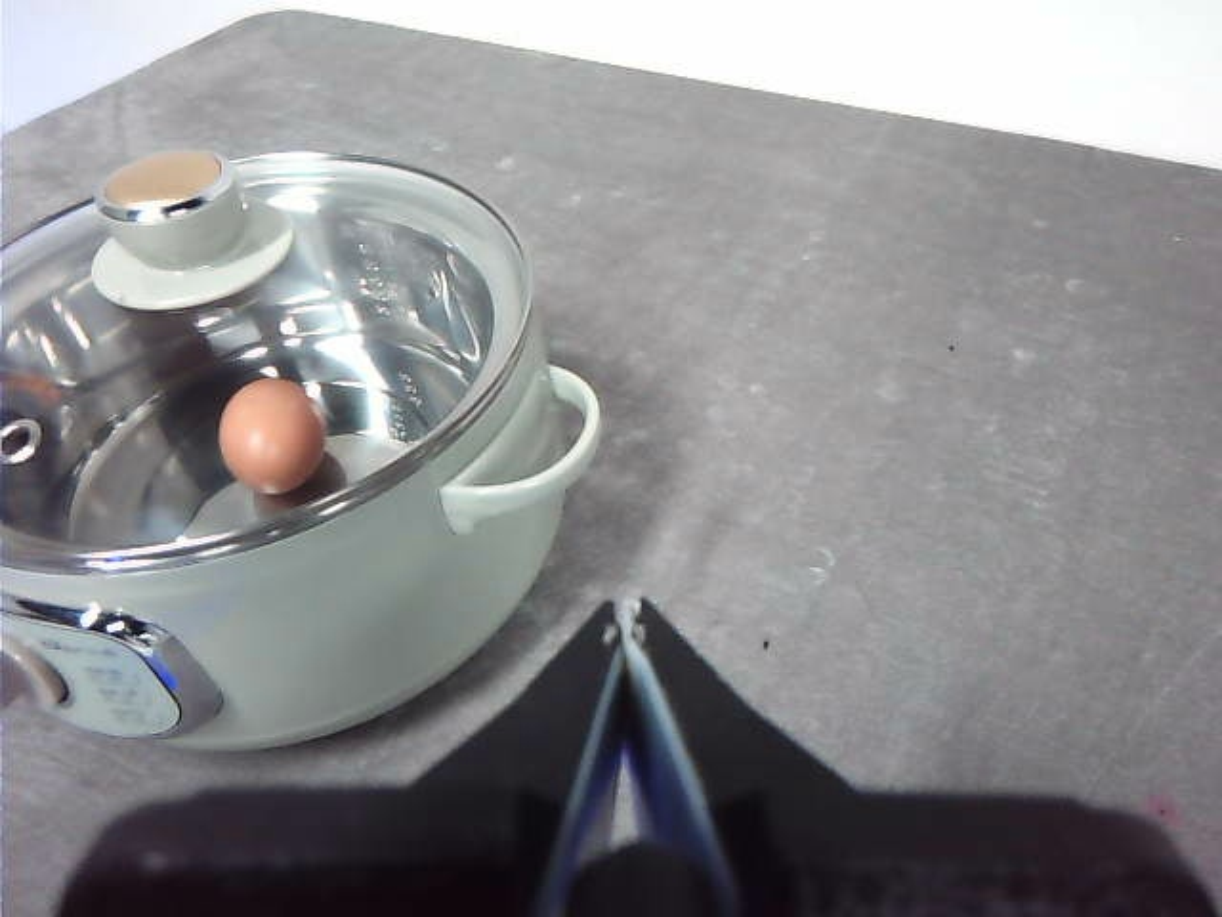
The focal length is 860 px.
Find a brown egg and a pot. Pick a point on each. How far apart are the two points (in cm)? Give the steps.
Brown egg: pixel (273, 432), depth ≈ 36.0 cm
Pot: pixel (365, 612), depth ≈ 29.6 cm
Offset across the image ≈ 8.6 cm
Depth offset = 36.0 − 29.6 = 6.4 cm
Straight-line distance = √(offset across the image² + depth offset²) = √(8.6² + 6.4²) = 10.7 cm
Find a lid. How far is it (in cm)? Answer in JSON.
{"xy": [346, 287], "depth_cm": 41.1}
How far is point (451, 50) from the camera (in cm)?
84.8
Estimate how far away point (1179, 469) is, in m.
0.438
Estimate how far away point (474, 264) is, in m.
0.372
